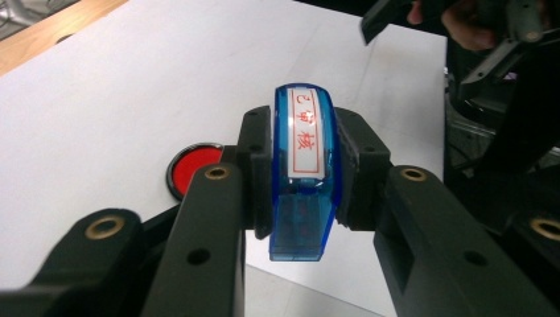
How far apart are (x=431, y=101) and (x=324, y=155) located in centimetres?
32.8

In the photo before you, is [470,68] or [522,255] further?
[470,68]

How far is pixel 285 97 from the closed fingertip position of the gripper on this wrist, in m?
0.019

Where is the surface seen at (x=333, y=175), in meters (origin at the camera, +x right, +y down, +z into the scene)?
(0.018, 0.005, 0.096)

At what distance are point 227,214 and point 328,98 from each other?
0.064m

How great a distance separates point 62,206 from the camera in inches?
9.43

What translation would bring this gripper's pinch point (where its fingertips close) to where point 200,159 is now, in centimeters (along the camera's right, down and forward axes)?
(-7.9, 0.5, 15.7)

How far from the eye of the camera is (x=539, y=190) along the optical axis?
0.297 m

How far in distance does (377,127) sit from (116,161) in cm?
27.4

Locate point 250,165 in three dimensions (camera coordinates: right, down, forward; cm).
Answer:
(-0.9, 0.2, 8.6)

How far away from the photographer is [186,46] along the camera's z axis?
1.288ft

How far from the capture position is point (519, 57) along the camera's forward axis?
18.7cm

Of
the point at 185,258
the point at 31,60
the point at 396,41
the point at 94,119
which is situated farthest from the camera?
the point at 396,41

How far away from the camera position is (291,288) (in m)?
0.214

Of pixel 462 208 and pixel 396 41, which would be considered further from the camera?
pixel 396 41

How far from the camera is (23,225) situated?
8.97 inches

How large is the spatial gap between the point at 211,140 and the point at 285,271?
0.149 metres

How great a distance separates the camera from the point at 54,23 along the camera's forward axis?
1.514 feet

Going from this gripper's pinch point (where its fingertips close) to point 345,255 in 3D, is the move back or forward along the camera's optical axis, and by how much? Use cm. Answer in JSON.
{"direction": "forward", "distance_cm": 12.5}

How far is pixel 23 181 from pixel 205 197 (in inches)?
10.91

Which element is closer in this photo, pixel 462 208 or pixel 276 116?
pixel 462 208

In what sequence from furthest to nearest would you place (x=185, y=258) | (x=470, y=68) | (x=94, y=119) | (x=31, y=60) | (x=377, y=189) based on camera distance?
1. (x=470, y=68)
2. (x=31, y=60)
3. (x=94, y=119)
4. (x=377, y=189)
5. (x=185, y=258)

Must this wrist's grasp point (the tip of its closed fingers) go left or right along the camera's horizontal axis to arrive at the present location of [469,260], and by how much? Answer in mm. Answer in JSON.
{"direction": "right", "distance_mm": 32}

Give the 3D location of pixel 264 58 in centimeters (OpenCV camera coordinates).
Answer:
(-2.1, -13.6, 39.0)

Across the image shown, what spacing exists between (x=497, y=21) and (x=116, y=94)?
0.367 meters

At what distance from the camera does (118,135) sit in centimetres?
29.1

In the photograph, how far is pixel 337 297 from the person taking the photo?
21.3cm
